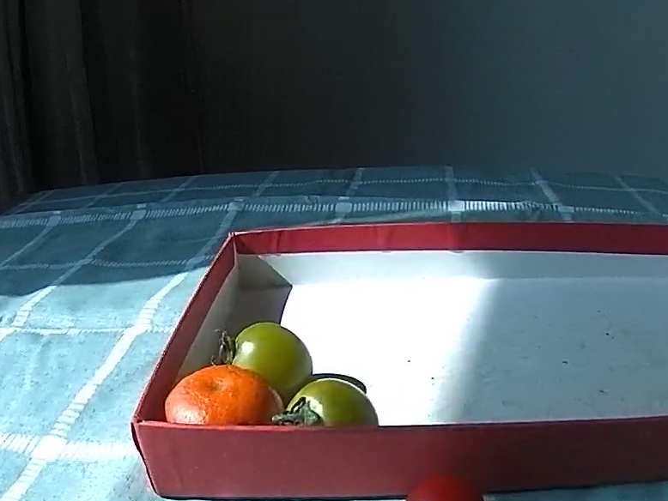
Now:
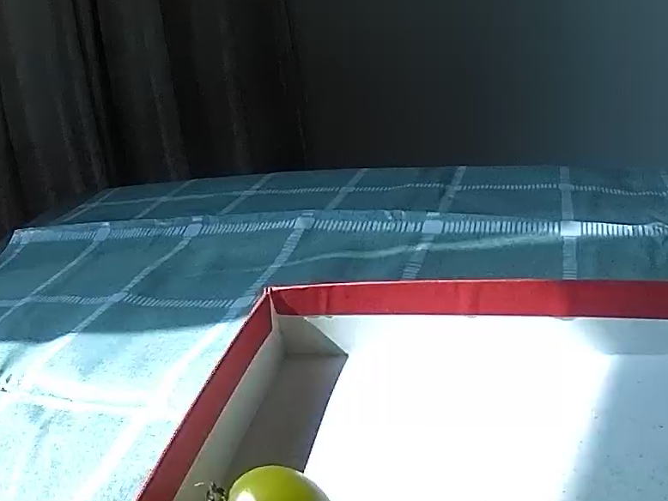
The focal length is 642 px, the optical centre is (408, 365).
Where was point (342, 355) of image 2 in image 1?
[287, 286]
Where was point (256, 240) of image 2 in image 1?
[197, 220]
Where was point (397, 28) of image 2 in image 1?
[292, 56]
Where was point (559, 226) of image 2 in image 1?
[446, 204]
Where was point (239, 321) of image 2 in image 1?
[200, 267]
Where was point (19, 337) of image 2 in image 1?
[0, 292]
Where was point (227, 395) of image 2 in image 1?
[213, 299]
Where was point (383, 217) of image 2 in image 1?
[302, 201]
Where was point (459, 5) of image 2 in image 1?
[351, 35]
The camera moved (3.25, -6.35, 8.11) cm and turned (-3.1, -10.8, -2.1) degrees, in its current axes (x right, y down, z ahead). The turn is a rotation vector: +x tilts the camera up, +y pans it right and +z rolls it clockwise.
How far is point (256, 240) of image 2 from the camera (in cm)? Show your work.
In image 1: (197, 220)
Lens distortion: too large to triangulate
Depth by eye ~ 42.9 cm
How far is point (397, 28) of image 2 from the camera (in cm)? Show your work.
In image 1: (292, 56)
Lens distortion: too large to triangulate
Depth by eye ~ 106.8 cm
